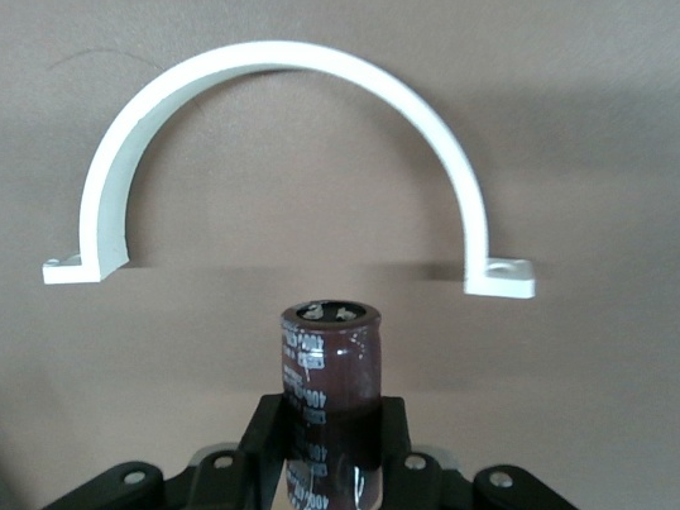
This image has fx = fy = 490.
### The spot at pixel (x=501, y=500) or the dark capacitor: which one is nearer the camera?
The spot at pixel (x=501, y=500)

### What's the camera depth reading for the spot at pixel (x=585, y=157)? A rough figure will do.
19 cm

